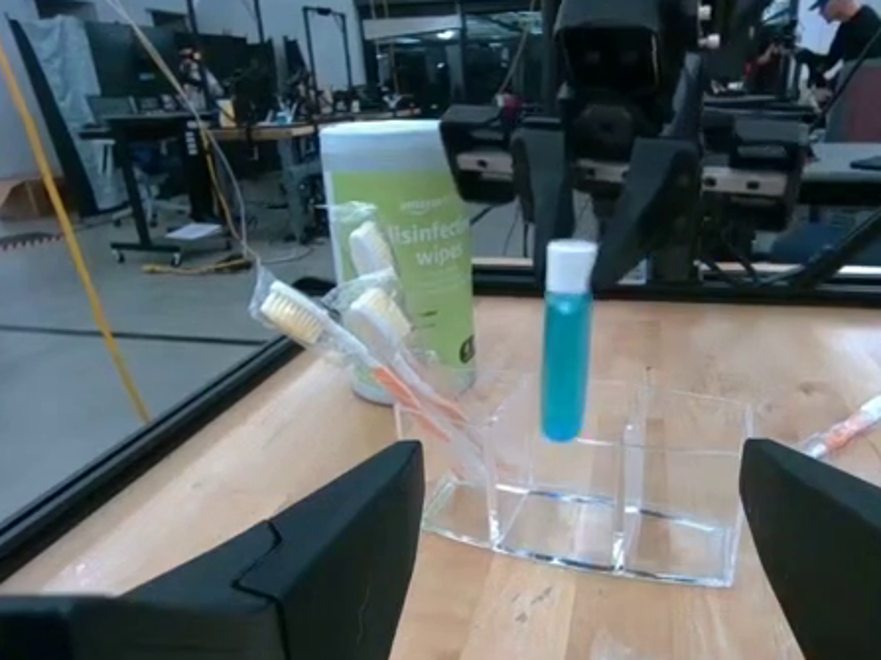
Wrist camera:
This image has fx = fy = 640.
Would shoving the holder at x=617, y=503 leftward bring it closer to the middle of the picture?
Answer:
yes
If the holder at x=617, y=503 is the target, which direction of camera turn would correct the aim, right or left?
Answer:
right
